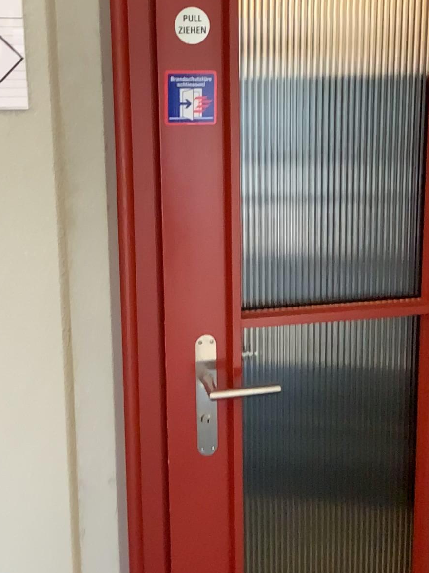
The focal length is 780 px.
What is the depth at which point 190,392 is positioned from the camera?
146cm

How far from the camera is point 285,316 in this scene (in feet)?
4.88

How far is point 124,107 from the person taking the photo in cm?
131

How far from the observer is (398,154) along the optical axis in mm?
4256

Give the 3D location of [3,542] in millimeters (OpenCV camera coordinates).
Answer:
(-368, 445, 1397)

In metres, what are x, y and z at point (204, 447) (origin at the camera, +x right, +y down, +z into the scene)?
(-0.02, 0.30, 1.50)

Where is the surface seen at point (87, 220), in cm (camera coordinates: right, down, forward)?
(-20, -11, 124)

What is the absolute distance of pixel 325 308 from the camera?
1.51 m

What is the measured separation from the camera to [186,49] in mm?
1298

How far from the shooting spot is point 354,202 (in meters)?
4.17

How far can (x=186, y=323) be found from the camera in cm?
143

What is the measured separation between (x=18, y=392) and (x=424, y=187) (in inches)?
32.7

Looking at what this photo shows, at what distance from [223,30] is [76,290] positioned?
1.65ft

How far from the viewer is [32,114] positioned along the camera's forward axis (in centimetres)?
122

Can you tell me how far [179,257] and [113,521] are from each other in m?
0.48

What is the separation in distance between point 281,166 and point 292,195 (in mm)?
197
